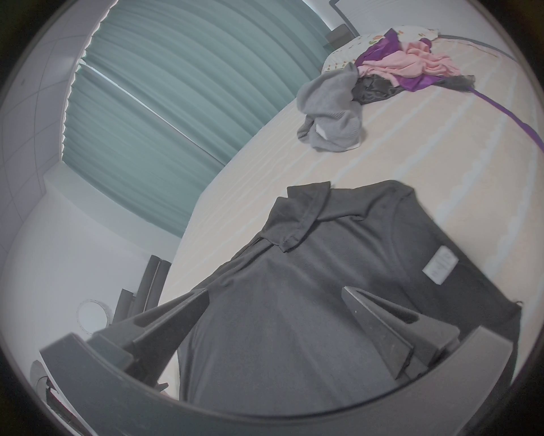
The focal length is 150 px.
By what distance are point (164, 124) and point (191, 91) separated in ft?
1.469

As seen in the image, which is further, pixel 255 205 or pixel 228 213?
pixel 228 213

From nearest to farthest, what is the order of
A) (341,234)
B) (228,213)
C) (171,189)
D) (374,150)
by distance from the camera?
(341,234) → (374,150) → (228,213) → (171,189)

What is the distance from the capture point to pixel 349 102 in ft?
0.819

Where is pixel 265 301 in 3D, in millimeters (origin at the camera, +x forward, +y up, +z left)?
(201, -124, 9)

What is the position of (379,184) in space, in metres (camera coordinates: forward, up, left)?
(0.160, 0.043, -0.138)

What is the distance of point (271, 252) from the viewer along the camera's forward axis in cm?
24.4

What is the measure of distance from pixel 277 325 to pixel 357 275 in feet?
0.395

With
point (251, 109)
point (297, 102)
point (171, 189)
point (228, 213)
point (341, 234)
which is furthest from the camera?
point (171, 189)

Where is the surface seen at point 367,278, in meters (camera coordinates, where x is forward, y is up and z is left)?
(0.128, -0.062, -0.097)

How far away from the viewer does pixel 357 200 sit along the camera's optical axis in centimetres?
17.5

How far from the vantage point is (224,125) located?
125.8 cm

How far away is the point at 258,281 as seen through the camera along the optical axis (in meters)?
0.233

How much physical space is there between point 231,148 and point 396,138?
1525 mm

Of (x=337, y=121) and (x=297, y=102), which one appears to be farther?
(x=297, y=102)

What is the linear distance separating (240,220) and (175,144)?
1551mm

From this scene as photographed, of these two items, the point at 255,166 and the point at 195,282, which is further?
the point at 255,166

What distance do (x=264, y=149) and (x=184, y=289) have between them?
0.666 meters

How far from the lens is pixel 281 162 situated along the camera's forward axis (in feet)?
1.366

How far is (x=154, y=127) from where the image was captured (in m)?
1.140

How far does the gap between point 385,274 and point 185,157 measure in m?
1.859

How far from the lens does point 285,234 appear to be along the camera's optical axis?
0.242 metres

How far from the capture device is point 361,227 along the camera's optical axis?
0.158 m
